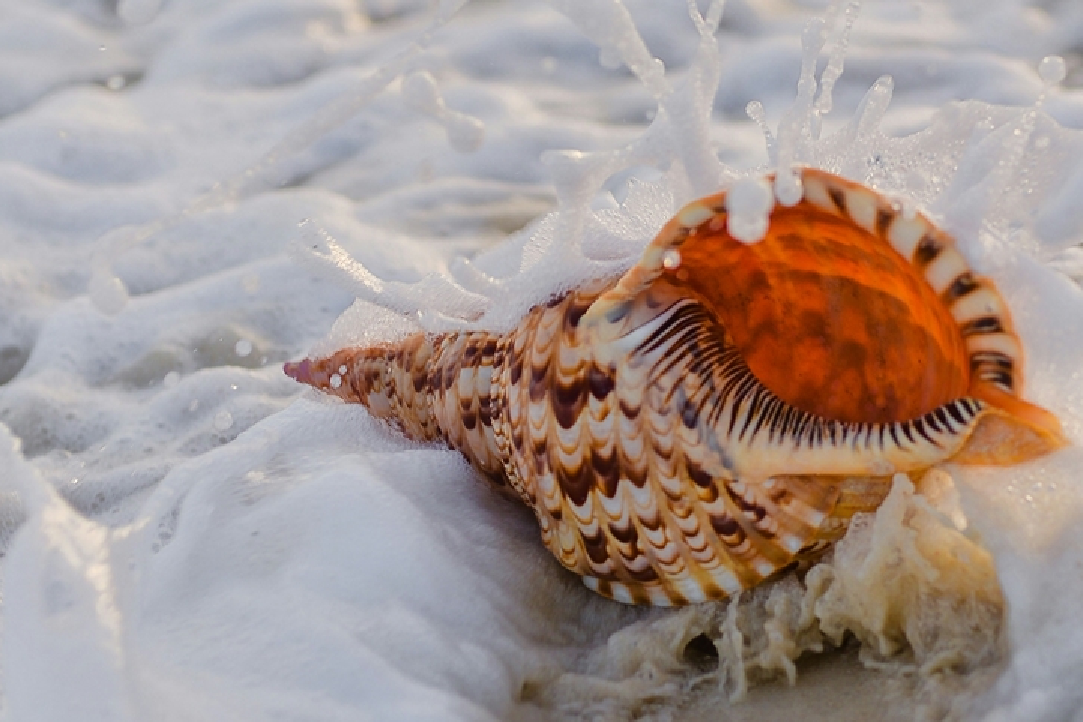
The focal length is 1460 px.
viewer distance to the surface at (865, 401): 48.2 cm
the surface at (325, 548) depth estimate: 50.6 cm
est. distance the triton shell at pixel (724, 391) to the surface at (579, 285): 6.7 cm
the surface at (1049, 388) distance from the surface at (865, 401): 7.4 cm
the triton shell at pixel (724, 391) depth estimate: 45.4 cm
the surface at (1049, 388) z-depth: 42.5 cm
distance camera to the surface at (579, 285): 48.6 cm
